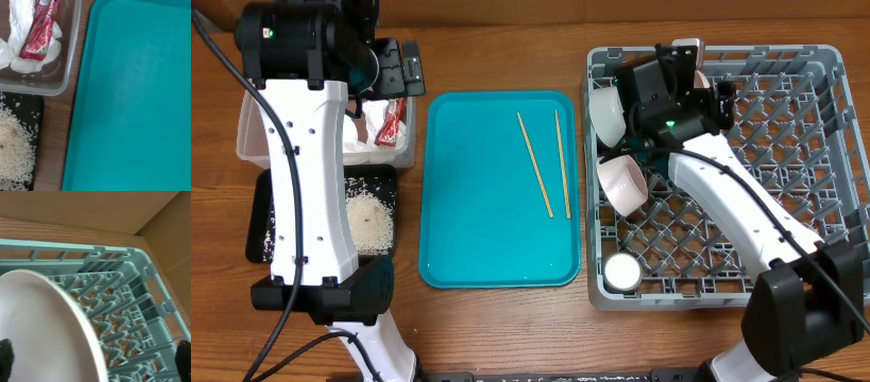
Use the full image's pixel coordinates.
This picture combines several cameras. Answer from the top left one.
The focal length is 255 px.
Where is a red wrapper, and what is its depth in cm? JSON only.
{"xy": [40, 21], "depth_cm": 36.8}
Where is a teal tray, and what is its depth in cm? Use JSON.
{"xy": [140, 128], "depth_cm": 40.3}
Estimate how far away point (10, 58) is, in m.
0.397
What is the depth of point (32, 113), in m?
0.406
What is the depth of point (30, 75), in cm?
40.4
